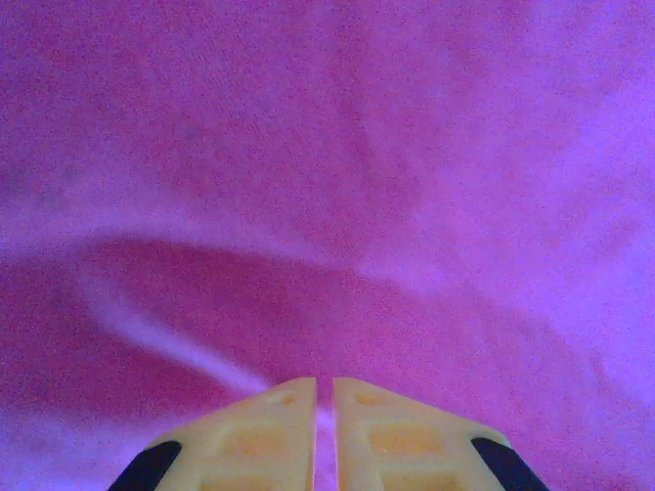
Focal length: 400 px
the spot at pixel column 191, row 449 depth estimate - 2.4in
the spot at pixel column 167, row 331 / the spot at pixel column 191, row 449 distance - 1.3in
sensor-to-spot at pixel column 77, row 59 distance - 2.4in
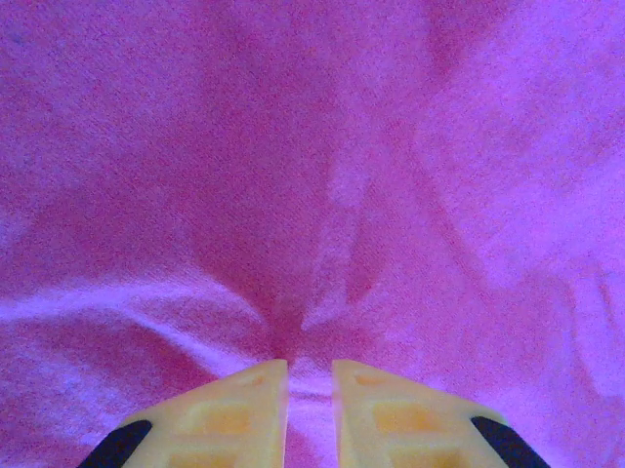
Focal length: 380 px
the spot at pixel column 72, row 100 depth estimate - 2.6in
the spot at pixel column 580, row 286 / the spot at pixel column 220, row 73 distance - 5.7in
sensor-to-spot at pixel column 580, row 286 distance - 5.5in
